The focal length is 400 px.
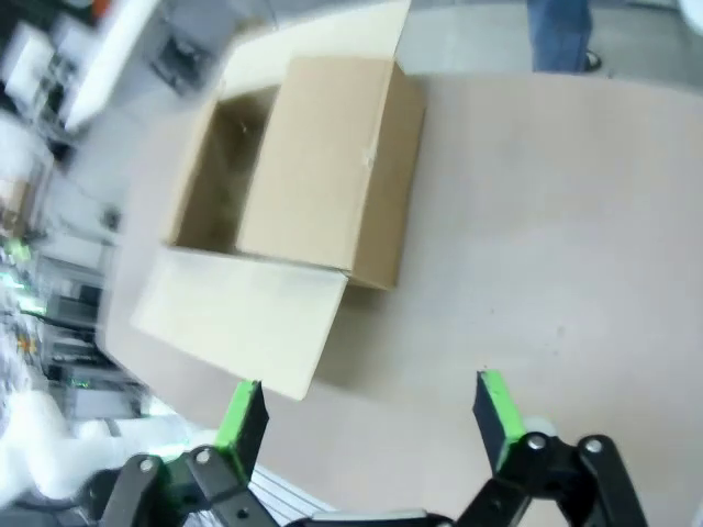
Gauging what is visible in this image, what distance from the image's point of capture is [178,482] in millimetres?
86

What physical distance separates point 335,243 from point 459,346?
0.173m

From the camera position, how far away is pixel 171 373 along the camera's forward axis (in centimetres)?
66.9

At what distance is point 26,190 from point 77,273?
67.4cm

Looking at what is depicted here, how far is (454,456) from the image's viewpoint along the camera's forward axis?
0.390m

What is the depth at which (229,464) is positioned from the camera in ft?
0.293

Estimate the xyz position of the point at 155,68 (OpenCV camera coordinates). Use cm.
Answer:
(-130.4, -134.6, 217.9)

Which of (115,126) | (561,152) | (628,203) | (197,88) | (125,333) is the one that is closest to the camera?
(628,203)

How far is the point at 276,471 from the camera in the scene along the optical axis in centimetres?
51.1

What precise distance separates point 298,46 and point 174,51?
2242mm

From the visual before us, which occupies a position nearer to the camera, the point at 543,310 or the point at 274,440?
the point at 543,310

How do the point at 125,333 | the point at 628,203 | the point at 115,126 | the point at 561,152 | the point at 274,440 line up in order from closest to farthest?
the point at 628,203, the point at 561,152, the point at 274,440, the point at 125,333, the point at 115,126

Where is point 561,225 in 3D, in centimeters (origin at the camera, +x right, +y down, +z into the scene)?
(22.1, -4.9, 37.9)

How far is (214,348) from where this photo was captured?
0.437 metres

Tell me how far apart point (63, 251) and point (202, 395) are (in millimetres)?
2780

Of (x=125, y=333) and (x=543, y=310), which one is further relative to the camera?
(x=125, y=333)

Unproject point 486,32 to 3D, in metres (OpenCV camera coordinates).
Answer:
(0.552, -0.988, 1.375)

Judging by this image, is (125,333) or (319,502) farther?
(125,333)

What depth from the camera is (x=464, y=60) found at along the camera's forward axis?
140.3 centimetres

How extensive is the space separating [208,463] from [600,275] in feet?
1.277

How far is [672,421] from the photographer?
27.5cm

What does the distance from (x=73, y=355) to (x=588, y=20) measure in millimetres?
2608

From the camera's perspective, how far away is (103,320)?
861mm
